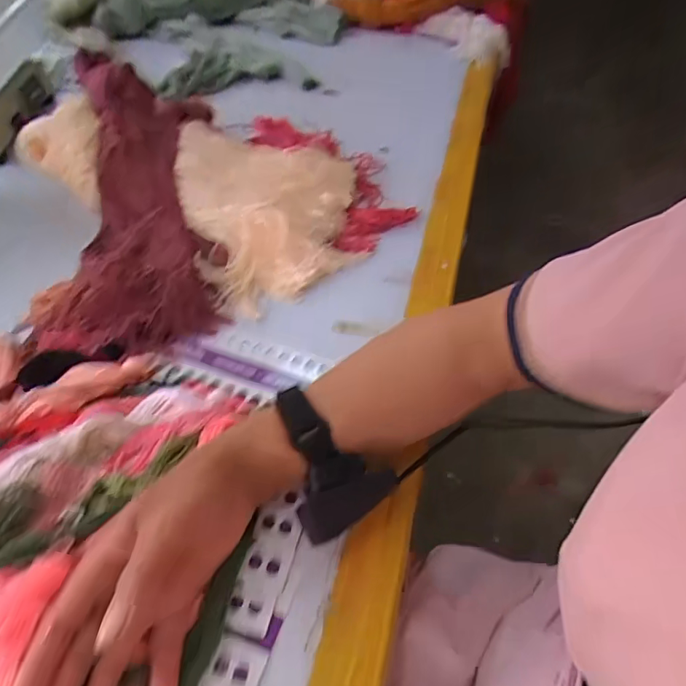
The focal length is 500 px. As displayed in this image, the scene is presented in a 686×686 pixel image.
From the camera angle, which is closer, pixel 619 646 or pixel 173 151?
pixel 619 646

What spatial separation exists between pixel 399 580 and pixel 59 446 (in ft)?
0.870

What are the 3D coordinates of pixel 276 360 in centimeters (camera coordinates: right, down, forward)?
(-6.3, 1.6, 47.5)

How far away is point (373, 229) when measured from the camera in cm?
60.3

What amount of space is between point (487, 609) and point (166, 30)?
1249 millimetres

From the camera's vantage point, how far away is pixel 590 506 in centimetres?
26.1

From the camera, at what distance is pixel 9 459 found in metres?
0.357

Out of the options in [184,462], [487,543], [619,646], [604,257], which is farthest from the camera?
[487,543]

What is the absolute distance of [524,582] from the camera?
43.1 centimetres

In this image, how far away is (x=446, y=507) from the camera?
1.065 meters

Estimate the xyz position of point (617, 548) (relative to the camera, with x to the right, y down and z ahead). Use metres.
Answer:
(0.126, 0.094, 0.230)

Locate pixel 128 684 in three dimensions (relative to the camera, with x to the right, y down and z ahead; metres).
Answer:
(-0.126, 0.201, 0.296)

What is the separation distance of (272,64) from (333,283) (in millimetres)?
844

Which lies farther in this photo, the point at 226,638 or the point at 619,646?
the point at 226,638

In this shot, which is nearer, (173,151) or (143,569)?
(143,569)

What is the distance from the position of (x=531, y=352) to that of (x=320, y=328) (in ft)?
0.860

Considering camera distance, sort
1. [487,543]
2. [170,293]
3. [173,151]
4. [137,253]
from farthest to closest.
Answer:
1. [487,543]
2. [173,151]
3. [137,253]
4. [170,293]

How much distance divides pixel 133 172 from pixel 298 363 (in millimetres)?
307

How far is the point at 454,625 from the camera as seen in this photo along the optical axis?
389 millimetres

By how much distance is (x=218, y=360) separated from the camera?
1.531ft

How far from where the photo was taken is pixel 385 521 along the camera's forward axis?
36.4 centimetres

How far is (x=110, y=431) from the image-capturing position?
1.267ft

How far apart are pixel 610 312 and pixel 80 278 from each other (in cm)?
45.0
